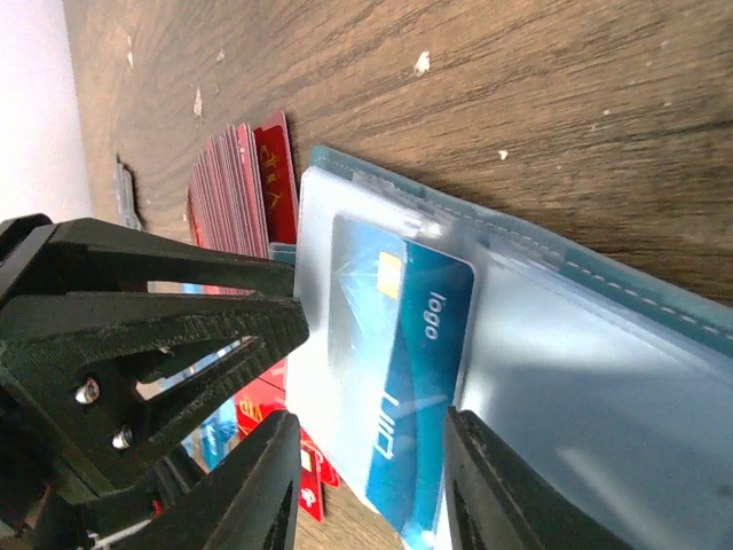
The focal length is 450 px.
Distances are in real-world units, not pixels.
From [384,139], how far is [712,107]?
0.08m

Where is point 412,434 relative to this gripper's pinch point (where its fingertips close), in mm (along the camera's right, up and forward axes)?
(11, -7, 22)

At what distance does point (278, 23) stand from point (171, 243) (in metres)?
0.09

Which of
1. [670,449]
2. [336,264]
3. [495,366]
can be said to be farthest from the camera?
[336,264]

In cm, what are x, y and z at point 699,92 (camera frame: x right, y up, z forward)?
(5.3, 2.9, 7.0)

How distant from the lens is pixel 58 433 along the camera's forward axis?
0.12m

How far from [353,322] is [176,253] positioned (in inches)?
2.54

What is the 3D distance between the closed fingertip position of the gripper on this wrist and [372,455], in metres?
0.04

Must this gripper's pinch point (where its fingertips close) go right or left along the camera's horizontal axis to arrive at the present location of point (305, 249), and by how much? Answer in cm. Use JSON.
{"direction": "left", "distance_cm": 2.1}

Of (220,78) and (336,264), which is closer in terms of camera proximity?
(336,264)

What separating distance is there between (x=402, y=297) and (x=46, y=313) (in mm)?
90

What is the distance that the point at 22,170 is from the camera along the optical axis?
2.110 feet

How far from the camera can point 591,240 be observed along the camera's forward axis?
0.09 metres

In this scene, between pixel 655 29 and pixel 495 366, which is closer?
pixel 655 29

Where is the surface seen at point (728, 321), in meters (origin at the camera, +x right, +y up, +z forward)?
(0.057, -0.007, 0.069)

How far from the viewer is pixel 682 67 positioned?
0.235 ft

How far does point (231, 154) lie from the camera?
0.20 m

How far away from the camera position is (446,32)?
0.354 ft

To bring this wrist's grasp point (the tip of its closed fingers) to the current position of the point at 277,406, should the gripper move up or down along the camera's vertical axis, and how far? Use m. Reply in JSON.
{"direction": "down", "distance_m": 0.028}

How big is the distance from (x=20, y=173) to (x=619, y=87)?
0.79 m

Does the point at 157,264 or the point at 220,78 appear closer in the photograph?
the point at 157,264

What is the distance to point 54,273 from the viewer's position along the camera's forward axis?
140 millimetres

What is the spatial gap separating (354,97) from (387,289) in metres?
0.06

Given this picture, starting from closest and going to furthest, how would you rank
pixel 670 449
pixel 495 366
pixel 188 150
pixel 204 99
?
pixel 670 449
pixel 495 366
pixel 204 99
pixel 188 150

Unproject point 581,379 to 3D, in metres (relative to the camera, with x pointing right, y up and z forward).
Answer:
(0.041, -0.020, 0.083)

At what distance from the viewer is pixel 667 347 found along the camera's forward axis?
72 mm

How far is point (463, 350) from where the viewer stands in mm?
103
